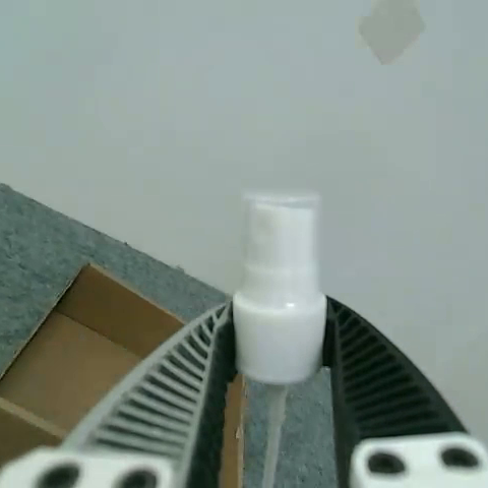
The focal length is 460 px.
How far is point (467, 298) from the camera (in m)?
0.719
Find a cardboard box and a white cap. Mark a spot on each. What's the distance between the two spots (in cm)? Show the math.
Cardboard box: at (101, 327), depth ≈ 42.1 cm
White cap: at (280, 302), depth ≈ 11.5 cm
Difference in the image plane ≈ 18.9 cm
Depth difference = 42.1 - 11.5 = 30.6 cm
Straight-line distance = sqrt(difference in the image plane^2 + depth difference^2) = sqrt(18.9^2 + 30.6^2) = 36.0 cm
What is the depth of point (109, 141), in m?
0.506
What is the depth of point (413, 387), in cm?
9.2
